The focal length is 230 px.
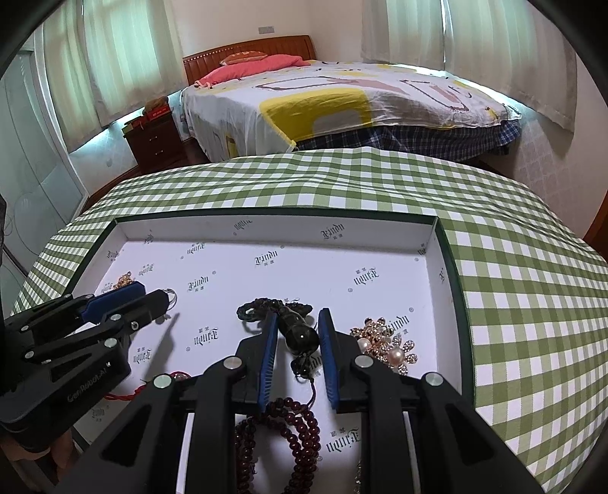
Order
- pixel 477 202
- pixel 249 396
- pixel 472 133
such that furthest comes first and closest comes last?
pixel 472 133, pixel 477 202, pixel 249 396

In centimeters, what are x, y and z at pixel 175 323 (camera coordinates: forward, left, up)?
(15.4, 9.1, -4.7)

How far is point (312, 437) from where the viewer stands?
93mm

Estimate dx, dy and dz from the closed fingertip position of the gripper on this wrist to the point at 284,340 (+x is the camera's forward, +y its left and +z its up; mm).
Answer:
(8, 8, -12)

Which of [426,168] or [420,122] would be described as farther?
[420,122]

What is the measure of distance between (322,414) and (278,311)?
0.215 ft

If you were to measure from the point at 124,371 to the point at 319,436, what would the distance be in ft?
0.334

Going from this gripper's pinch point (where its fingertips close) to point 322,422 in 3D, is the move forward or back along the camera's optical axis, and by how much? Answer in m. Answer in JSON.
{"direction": "back", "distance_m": 0.027}

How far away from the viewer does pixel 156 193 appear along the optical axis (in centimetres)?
29.9

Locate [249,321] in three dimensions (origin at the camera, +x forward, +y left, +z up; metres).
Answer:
(0.145, 0.030, -0.039)

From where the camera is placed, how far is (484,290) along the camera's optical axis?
0.445 ft

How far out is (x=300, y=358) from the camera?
0.123 m

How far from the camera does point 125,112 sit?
1.346 metres

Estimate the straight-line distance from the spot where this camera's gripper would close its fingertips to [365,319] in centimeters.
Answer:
4.4

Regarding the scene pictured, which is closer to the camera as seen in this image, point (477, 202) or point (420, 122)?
point (477, 202)

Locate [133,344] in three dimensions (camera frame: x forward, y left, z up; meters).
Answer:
(0.144, 0.130, -0.067)

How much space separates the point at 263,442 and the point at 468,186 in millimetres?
367

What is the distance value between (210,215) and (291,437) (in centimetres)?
17.2

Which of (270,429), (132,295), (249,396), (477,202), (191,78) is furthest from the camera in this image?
(191,78)

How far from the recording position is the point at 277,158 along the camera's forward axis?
0.320 m

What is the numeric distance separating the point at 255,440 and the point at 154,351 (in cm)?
9.8

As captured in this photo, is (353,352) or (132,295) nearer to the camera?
(353,352)

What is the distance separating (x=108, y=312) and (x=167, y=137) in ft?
6.760

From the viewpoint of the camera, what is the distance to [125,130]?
1.297 meters

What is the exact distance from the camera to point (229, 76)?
4.346ft

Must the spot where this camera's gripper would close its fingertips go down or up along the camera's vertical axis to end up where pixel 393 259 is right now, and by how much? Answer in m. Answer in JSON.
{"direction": "up", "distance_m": 0.038}

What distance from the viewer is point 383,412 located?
0.167 feet
